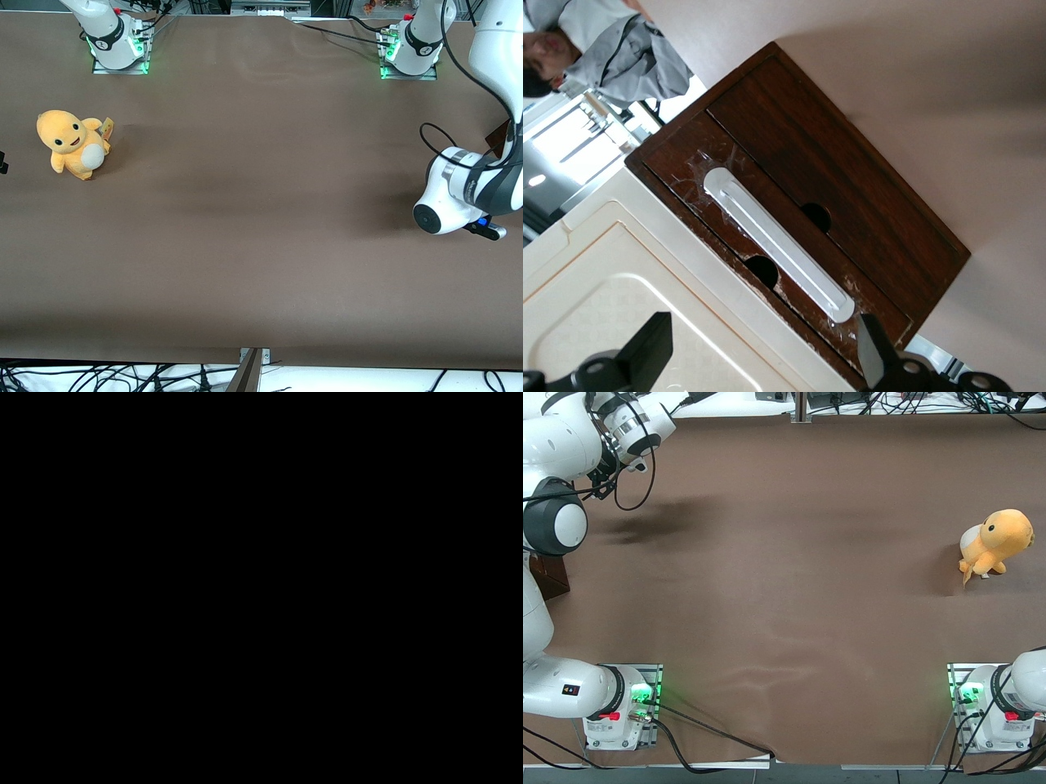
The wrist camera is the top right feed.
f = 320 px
The actual distance between the person @ (597, 49) and the spot at (1014, 124) is close to 47.1 inches.
The real-world distance between the long white bar handle @ (777, 240) and the spot at (816, 259) is approximately 2.5 inches.
Between the person @ (597, 49) and the spot at (854, 372), the one closer to the camera is the spot at (854, 372).
The distance between the lens and the long white bar handle @ (777, 240) is 11.5 inches.
